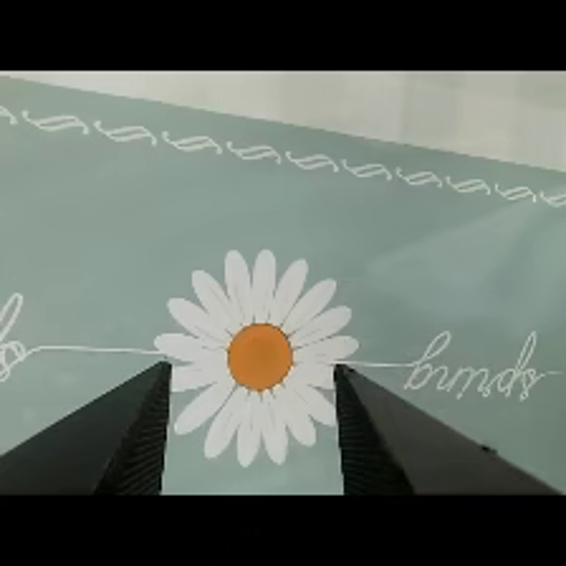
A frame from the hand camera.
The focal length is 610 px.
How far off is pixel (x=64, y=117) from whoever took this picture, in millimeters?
307 millimeters.
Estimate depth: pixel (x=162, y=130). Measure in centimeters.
32.2 centimeters.
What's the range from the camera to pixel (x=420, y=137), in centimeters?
36.8 centimeters.
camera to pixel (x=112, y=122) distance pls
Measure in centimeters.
31.4 centimeters.
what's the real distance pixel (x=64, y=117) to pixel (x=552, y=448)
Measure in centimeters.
36.3 centimeters.
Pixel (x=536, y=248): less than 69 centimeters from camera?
Yes.
